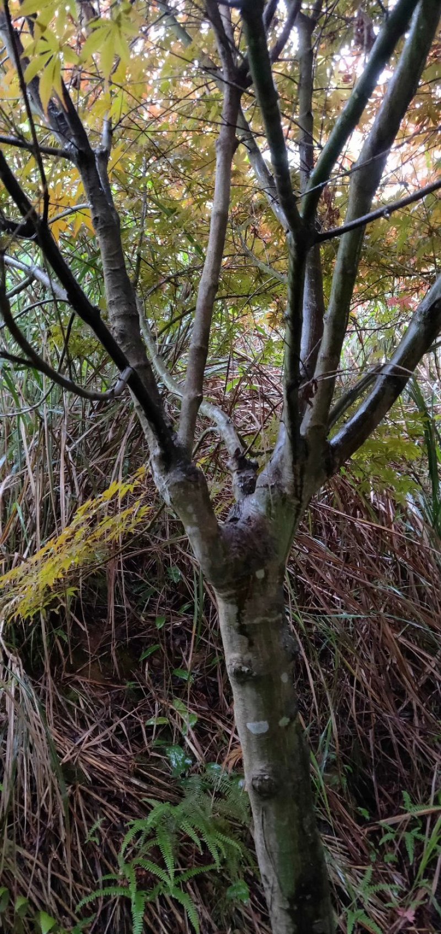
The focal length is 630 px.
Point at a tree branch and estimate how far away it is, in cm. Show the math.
Pixel: (208, 269)
Edges: (189, 454), (234, 87)
Size in the image = sqrt((234 - 189)^2 + (454 - 87)^2) = 370 px
True size: about 68.0 cm
Depth = focal length * true size / size in the image = 630 * 68.0 / 370 = 115.8 cm
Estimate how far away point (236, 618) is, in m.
1.069
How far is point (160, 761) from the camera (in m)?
1.482
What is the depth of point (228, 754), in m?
1.465
